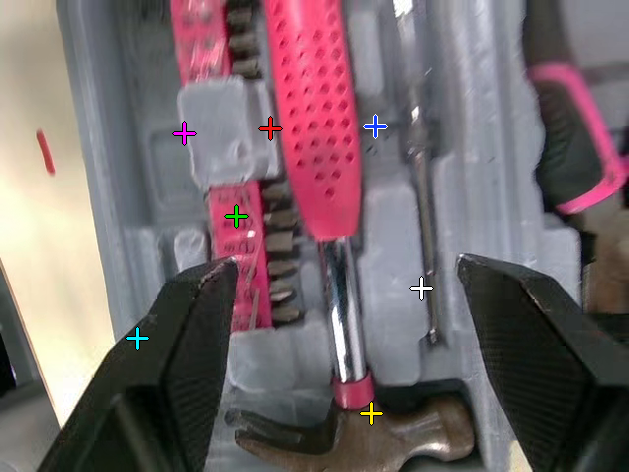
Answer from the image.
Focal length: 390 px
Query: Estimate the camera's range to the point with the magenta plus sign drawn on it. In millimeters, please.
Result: 127 mm.
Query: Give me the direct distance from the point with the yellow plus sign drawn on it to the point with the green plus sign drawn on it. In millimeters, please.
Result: 77 mm.
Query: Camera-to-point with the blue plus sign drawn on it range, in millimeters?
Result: 115 mm.
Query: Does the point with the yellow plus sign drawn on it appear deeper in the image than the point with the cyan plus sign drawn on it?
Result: Yes.
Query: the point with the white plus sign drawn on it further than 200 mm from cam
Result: No.
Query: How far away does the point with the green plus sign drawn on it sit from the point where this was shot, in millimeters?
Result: 121 mm.
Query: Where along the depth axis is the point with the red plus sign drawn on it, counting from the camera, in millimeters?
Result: 120 mm.
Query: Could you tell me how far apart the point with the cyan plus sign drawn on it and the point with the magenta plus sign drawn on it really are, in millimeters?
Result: 82 mm.
